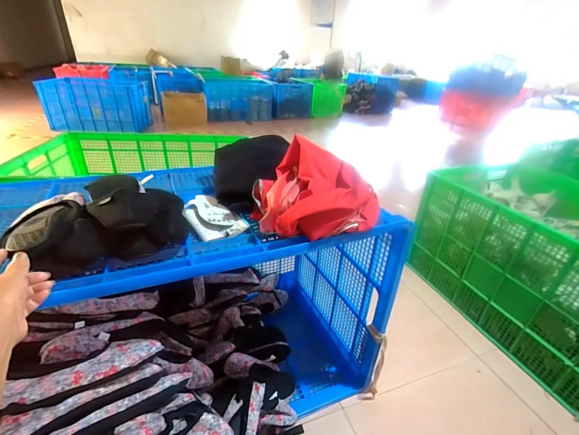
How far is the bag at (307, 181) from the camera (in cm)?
65.4
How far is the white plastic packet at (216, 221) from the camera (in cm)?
69.8
